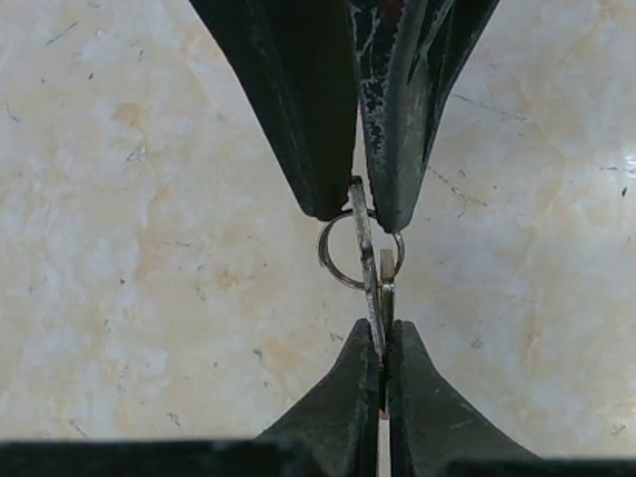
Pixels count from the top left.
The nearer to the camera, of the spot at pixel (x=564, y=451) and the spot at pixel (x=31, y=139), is the spot at pixel (x=564, y=451).
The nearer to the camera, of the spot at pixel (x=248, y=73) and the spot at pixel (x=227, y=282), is the spot at pixel (x=248, y=73).
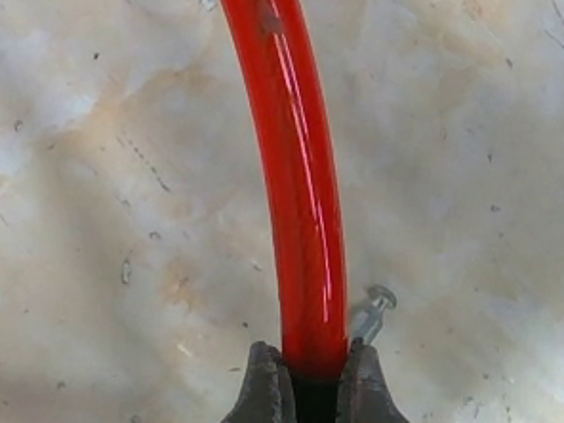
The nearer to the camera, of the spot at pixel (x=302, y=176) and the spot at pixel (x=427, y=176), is the spot at pixel (x=302, y=176).
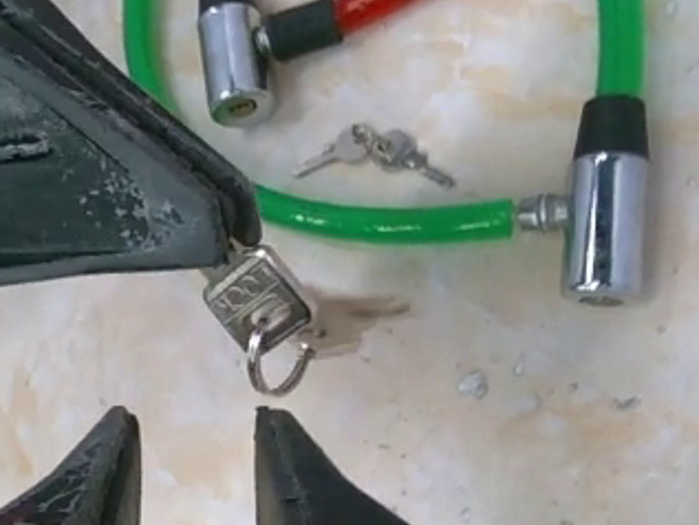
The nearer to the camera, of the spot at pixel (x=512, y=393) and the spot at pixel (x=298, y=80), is the spot at pixel (x=512, y=393).
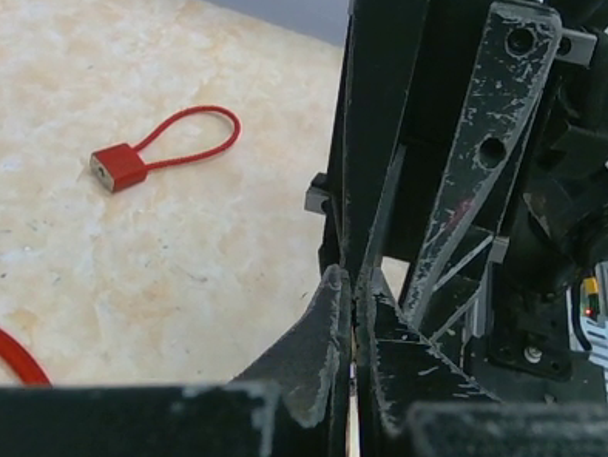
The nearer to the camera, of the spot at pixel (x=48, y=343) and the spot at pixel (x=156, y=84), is the spot at pixel (x=48, y=343).
